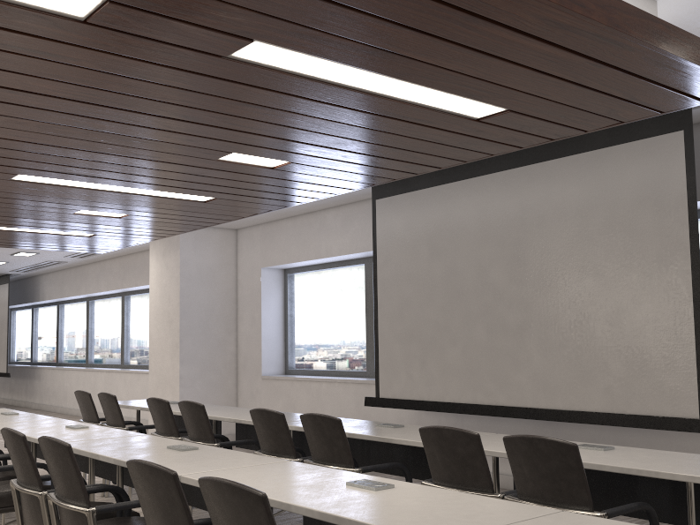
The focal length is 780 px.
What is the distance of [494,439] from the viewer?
14.2ft

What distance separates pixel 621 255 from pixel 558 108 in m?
2.07

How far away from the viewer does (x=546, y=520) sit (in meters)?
2.39

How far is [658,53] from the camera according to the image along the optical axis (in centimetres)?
314

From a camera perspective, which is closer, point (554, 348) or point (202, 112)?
point (202, 112)

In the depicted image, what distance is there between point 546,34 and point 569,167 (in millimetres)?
3192

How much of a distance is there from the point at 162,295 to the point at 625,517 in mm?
6804

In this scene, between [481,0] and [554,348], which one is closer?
[481,0]

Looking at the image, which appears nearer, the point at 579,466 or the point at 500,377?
the point at 579,466

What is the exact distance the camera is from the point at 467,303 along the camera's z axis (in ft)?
22.0

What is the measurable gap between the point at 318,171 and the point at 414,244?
2.25 m

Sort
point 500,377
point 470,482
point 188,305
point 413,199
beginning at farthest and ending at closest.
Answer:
1. point 188,305
2. point 413,199
3. point 500,377
4. point 470,482

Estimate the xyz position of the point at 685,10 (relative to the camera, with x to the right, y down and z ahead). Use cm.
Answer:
(164, -123, 385)

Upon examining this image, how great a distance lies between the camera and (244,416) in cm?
601

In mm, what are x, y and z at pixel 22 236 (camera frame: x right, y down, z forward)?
(-3356, -262, 8009)

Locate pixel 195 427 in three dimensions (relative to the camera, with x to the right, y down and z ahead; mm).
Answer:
(-1107, 1183, 5590)

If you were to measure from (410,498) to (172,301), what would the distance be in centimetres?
808

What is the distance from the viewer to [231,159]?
4.84 meters

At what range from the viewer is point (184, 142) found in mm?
4388

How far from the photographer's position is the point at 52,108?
3717mm

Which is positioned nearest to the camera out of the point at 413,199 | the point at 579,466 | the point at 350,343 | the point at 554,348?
the point at 579,466

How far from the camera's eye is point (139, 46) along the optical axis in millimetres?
2976

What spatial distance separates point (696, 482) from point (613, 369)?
253 centimetres
